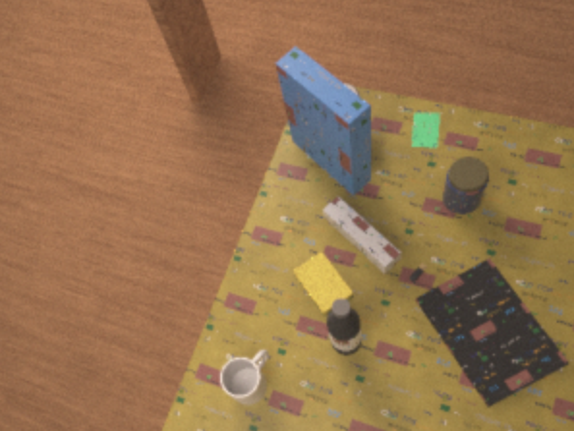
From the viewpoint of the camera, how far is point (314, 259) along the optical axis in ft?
4.381

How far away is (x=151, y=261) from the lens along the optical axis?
231.6 centimetres

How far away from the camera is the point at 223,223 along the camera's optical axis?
2346 mm

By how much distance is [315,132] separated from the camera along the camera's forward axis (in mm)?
1325

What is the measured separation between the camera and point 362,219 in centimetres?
134.3

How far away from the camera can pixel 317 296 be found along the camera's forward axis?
130.1 cm

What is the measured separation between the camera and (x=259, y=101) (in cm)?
255.0

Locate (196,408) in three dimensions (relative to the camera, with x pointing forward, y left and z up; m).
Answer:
(1.255, 0.182, -0.391)

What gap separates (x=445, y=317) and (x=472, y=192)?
0.246 metres

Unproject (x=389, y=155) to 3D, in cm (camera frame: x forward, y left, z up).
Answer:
(144.3, -22.0, 12.8)

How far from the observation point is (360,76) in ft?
8.321

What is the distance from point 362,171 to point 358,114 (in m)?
0.206

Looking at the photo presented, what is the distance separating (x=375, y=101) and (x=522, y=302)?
54.7 centimetres

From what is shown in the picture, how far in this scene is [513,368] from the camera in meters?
1.211

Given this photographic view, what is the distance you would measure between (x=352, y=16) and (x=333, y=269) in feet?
5.307

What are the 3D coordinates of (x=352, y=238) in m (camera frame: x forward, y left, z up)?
(1.336, -0.133, -0.049)
